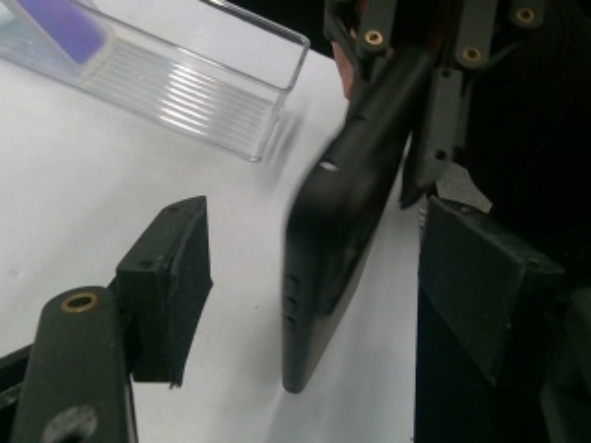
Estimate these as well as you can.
Compute the depth of the stand at (189,78) in camera coordinates. Answer: Somewhere near 0.374 meters.
Could you check if the surface at (444,227) is closer to the camera than 0.23 meters? Answer: Yes.
So how far away from us is the surface at (477,270) in this picture? Answer: Estimated at 0.086 meters.
Distance of the surface at (85,83) from the lens? Answer: 0.321 meters, roughly.
